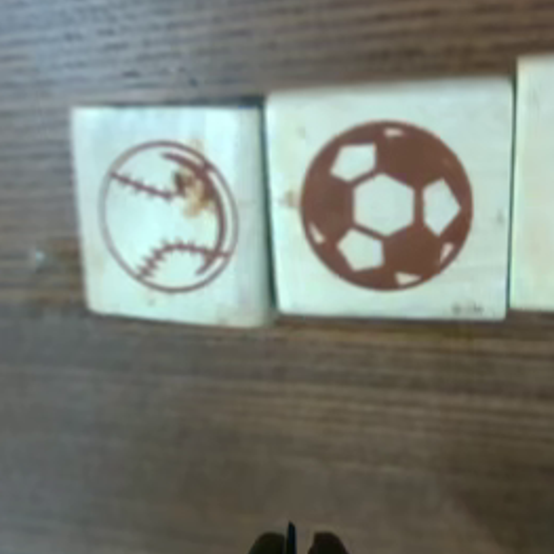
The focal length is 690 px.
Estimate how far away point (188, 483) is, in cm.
14.4
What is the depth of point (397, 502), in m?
0.131
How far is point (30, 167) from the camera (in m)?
0.132
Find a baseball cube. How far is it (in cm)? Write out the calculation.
Position in the image: (171, 192)
Edge pixels: (165, 107), (177, 322)
Size in pixels = √((177 - 165)² + (322 - 107)²) = 215 px
Actual size ≈ 2.9 cm
Distance from the camera = focal length · actual size / size in pixels = 690 · 2.9 / 215 = 9.3 cm
